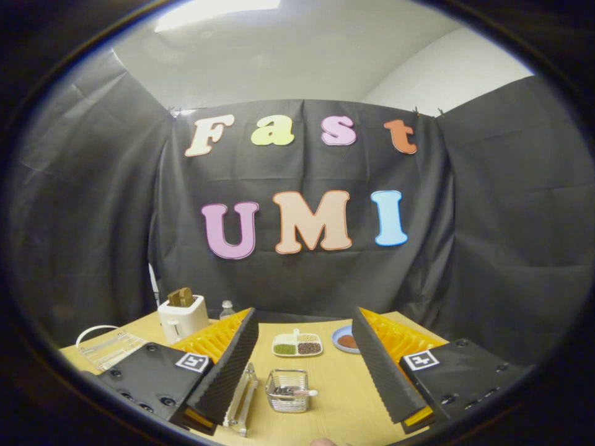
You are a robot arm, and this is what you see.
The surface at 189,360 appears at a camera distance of 58mm.
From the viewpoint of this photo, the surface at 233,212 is 956mm away.
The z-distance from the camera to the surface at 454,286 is 787mm.
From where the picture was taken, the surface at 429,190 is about 937mm away.
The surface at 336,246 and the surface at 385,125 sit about 925mm from each other.
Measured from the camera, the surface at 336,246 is 915mm away.
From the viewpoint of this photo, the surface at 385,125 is 1055mm away.
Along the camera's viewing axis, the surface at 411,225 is 922mm out.
